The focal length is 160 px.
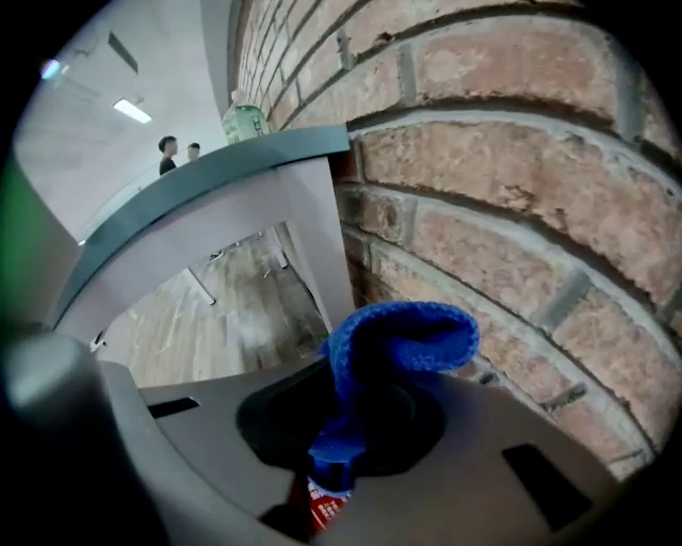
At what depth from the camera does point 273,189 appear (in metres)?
0.127

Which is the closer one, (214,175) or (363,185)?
(214,175)

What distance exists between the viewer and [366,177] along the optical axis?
146mm

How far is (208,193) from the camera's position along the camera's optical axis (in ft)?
0.318

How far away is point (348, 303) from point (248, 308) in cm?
106.8

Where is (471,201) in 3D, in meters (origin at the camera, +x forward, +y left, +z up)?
(0.077, -0.077, 0.044)

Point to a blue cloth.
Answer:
[411,336]

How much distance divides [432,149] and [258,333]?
3.514ft

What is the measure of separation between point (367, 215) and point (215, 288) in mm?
1753

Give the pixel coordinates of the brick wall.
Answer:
[512, 203]

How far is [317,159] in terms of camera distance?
0.131 m

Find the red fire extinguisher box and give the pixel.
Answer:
[321,503]

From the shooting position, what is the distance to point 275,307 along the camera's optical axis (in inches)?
40.18

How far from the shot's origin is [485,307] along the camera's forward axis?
95 mm

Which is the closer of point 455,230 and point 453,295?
point 455,230

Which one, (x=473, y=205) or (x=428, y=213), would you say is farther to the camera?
(x=428, y=213)

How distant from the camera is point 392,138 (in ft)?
0.326

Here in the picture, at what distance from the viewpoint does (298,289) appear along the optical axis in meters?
1.120

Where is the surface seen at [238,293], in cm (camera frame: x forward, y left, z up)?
(120.8, 88.8, -17.2)

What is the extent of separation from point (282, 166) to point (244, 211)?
5.1cm
